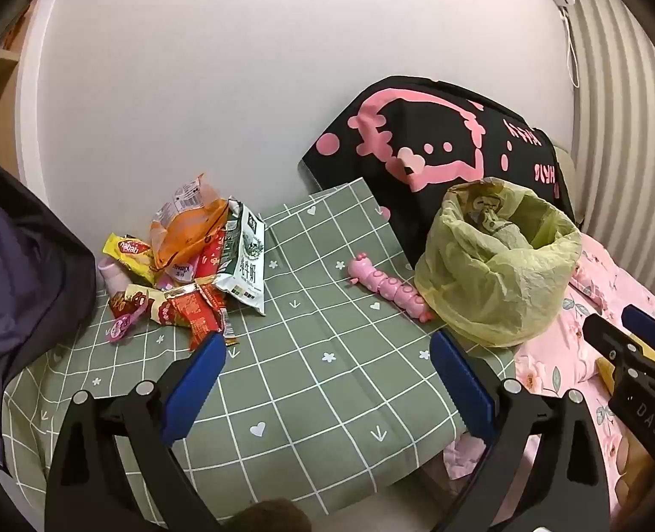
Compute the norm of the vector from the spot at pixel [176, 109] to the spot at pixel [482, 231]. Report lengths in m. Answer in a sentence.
The real-world distance between the spot at pixel [176, 109] and the spot at pixel [482, 231] is approximately 0.50 m.

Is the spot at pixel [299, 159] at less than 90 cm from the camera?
Yep

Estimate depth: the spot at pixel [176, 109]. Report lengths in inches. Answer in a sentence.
The camera sees the spot at pixel [176, 109] at a depth of 12 in.

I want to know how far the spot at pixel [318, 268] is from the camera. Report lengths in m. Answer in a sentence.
The spot at pixel [318, 268] sits 0.41 m from the camera.

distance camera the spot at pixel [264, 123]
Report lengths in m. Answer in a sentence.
From the viewpoint of this photo, the spot at pixel [264, 123] is 0.39 m away.

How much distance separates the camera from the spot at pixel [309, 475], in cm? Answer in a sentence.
The z-distance from the camera to the spot at pixel [309, 475] is 16 cm.

